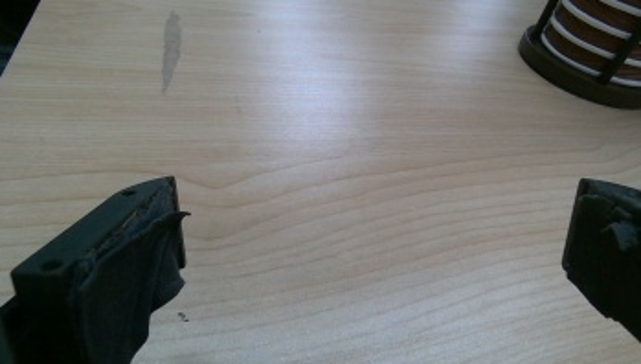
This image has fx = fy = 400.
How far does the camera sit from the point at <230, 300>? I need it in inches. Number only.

5.2

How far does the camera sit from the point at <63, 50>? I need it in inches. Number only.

8.5

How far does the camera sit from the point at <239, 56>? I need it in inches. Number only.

9.4

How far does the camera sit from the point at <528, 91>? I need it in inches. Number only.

10.5

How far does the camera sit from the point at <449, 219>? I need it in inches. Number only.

6.7

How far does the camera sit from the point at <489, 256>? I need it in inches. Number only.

6.3

